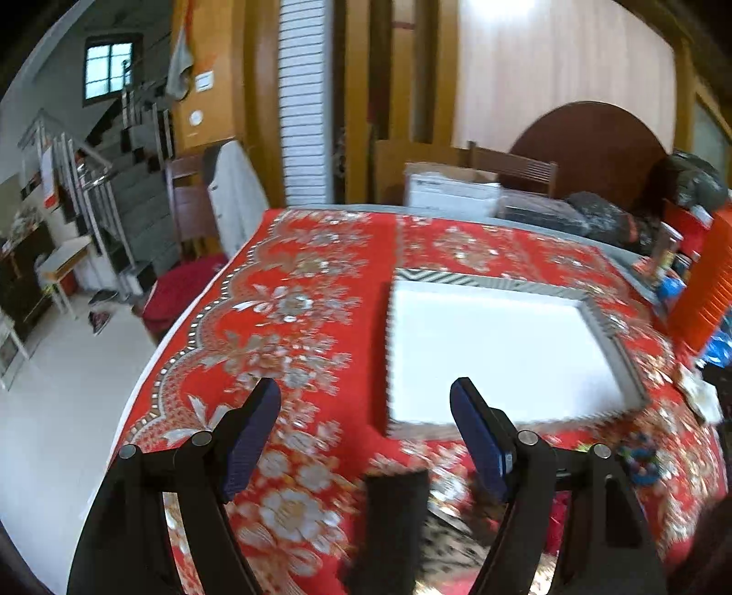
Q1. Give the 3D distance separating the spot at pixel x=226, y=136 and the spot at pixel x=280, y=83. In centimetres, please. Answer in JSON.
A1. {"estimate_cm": 31.1}

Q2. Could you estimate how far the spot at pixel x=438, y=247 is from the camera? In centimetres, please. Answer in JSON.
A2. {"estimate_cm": 51.8}

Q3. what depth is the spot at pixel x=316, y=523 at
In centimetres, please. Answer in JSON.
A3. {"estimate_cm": 17.0}

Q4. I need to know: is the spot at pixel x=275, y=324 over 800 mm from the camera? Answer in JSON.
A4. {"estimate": false}

